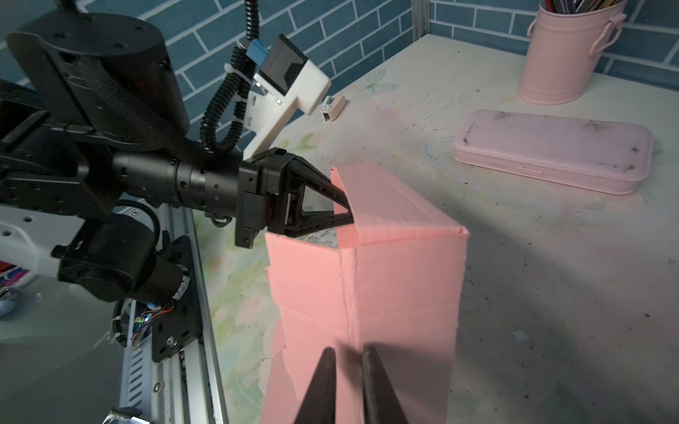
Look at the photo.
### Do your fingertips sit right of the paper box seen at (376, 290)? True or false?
false

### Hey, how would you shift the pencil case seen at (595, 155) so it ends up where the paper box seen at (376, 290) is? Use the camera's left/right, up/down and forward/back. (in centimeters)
left by 28.6, down by 9.8 and back by 19.9

